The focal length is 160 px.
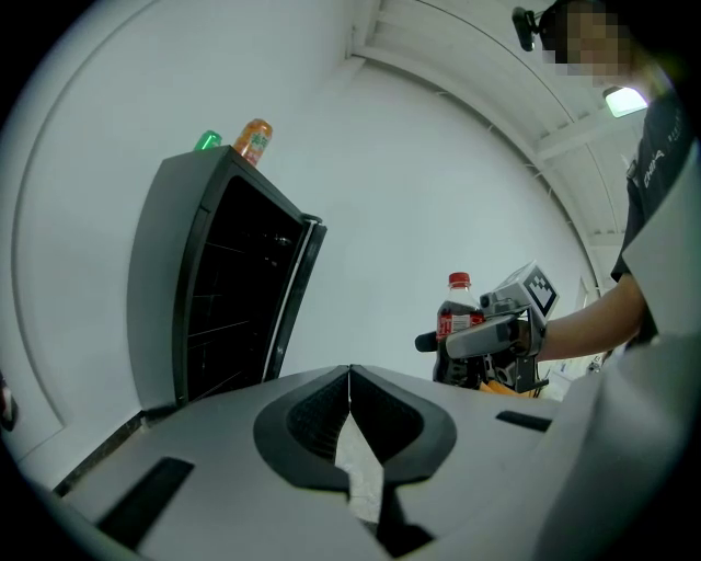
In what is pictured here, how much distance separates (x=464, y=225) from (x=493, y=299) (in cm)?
88.5

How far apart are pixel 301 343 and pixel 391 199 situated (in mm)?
937

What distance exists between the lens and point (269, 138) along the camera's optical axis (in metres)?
0.28

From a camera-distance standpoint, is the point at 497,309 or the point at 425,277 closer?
the point at 497,309

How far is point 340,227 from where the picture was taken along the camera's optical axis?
843 mm

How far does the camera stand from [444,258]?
856 millimetres

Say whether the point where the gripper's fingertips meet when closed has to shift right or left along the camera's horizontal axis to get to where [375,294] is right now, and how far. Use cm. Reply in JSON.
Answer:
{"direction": "right", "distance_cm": 11.6}

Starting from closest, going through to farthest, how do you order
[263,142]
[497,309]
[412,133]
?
[497,309] → [263,142] → [412,133]

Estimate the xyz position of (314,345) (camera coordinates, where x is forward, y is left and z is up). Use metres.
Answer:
(0.870, 0.203, -0.361)

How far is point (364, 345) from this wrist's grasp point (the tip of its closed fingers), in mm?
824

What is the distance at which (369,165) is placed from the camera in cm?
83.0

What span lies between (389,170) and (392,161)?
69mm

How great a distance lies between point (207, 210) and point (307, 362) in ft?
2.90

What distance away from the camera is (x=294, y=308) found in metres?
0.58

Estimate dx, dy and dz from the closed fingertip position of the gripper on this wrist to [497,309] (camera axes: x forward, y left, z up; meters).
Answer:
(0.072, -0.193, 0.014)

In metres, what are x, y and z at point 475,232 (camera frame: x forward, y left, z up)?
(0.854, -0.762, 0.295)

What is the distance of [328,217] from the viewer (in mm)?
839

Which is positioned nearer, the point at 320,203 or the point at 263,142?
the point at 263,142

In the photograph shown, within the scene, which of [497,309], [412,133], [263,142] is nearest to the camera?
[497,309]

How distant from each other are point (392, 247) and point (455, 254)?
38.0cm

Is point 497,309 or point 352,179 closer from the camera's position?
point 497,309

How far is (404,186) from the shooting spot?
83.7 centimetres

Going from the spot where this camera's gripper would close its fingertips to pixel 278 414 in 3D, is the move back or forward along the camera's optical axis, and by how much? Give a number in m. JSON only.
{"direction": "back", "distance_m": 0.062}

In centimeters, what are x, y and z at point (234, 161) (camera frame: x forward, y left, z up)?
(21.5, 20.2, 20.7)

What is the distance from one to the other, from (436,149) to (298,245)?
107.1 centimetres

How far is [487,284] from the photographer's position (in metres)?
0.87

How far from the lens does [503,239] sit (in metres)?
0.86
